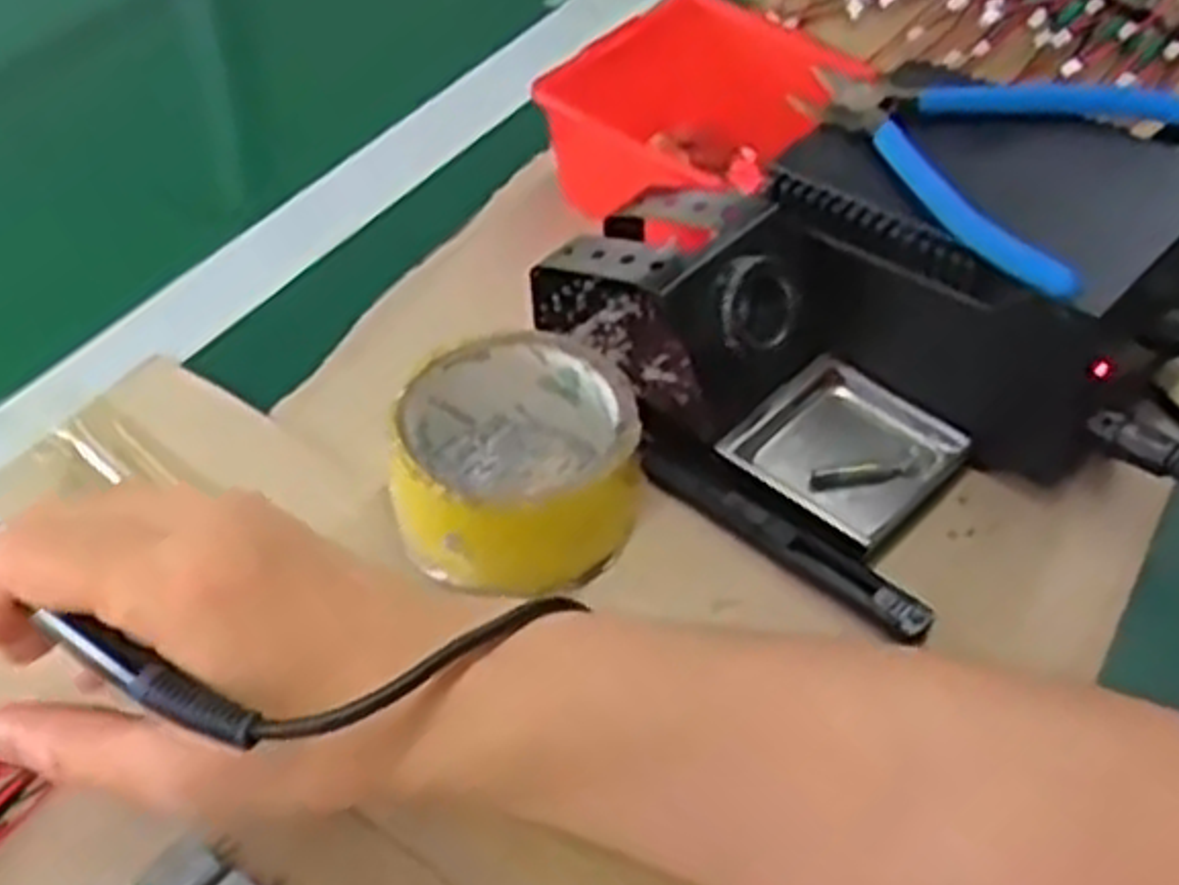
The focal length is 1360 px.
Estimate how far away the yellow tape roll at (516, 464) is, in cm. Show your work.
Endpoints: (516, 330), (516, 596)
Real size: about 9.3 cm
Size in pixels = 596 - 330 = 266 px
Depth = focal length * real size / size in pixels = 1360 * 9.3 / 266 = 47.5 cm
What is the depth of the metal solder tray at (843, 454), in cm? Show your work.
Endpoints: (770, 396), (930, 503)
Real size: about 7.2 cm
Size in pixels = sqrt((930 - 770)^2 + (503 - 396)^2) = 192 px
Depth = focal length * real size / size in pixels = 1360 * 7.2 / 192 = 51.0 cm
